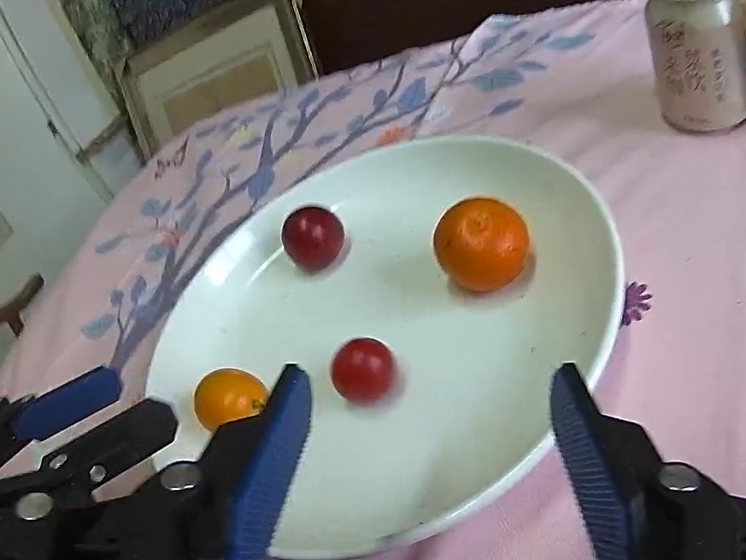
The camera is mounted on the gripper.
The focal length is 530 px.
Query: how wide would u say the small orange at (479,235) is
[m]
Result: 0.045 m, roughly.
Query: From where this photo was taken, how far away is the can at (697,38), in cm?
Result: Maybe 25.3 cm.
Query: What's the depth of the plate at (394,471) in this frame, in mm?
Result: Looks like 204 mm.
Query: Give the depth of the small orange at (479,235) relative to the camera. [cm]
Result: 23.9 cm.
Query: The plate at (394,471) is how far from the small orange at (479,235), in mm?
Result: About 111 mm apart.
